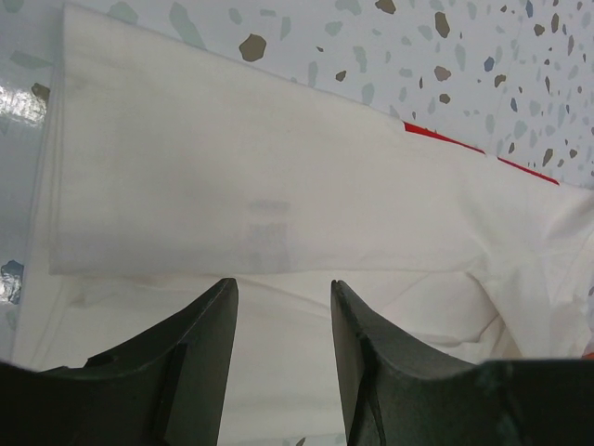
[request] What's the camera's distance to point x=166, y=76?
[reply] 199 mm
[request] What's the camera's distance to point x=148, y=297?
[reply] 211 mm
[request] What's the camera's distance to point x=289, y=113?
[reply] 240 mm
